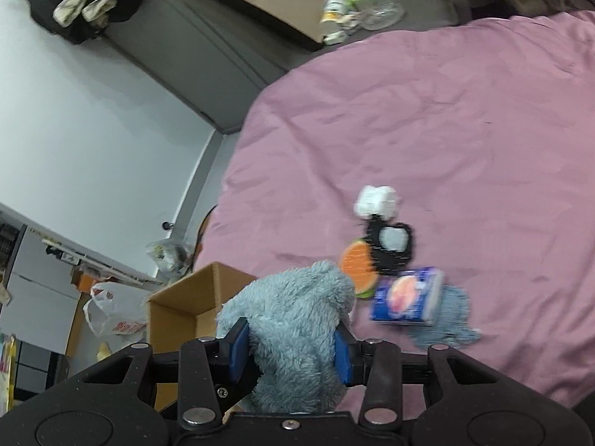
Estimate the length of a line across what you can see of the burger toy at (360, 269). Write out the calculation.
Real size: about 5.5 cm
Opposite edges: (347, 247), (374, 290)
Size in the image = sqrt((374 - 347)^2 + (290 - 247)^2) = 51 px
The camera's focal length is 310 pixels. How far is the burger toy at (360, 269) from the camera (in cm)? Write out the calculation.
Distance = focal length * real size / size in the image = 310 * 5.5 / 51 = 33.4 cm
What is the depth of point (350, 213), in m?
0.374
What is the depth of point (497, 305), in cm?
23.0
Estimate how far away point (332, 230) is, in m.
0.381
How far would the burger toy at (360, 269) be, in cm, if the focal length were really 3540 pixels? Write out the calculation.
Distance = focal length * real size / size in the image = 3540 * 5.5 / 51 = 381.8 cm
